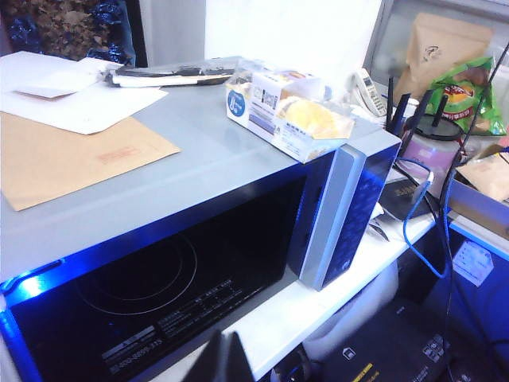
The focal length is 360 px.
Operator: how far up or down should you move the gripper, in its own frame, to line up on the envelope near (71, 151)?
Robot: Down by 4.5 cm
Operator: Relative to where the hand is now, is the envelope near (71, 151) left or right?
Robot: Left
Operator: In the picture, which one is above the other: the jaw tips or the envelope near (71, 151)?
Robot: The envelope near (71, 151)
